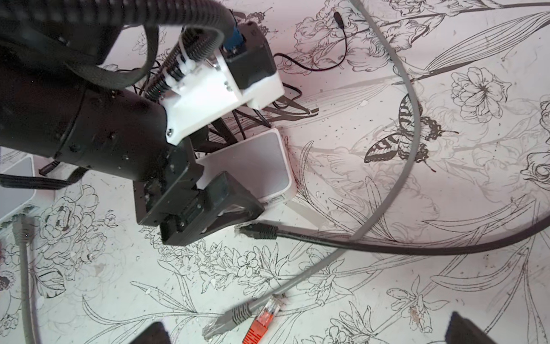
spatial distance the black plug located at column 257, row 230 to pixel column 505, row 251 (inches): 8
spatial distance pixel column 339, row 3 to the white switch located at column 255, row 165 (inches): 10
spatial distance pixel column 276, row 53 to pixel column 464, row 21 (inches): 9
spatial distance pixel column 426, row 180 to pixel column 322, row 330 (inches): 6
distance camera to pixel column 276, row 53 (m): 0.38
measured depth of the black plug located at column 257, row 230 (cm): 28
